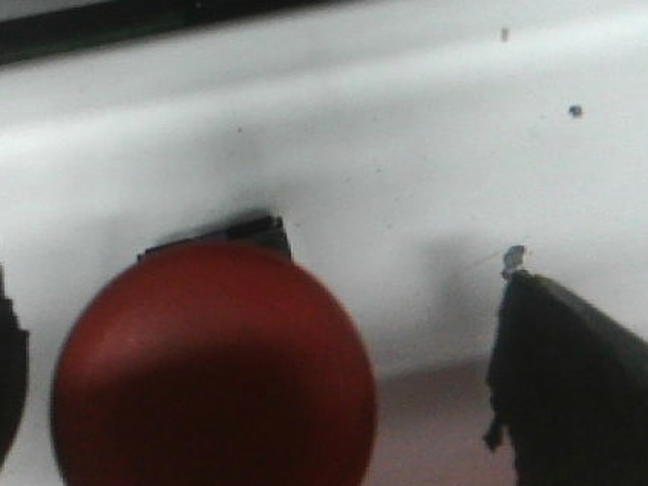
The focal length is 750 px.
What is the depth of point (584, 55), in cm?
16.9
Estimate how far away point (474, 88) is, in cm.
16.9
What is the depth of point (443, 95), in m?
0.169
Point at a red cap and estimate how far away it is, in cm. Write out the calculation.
Location: (213, 397)
Opposite edges: (52, 384), (374, 384)
Apparent size = 374 − 52 = 322 px
Real size ≈ 3.9 cm
Depth = focal length × real size ÷ apparent size = 750 × 3.9 ÷ 322 = 9.1 cm
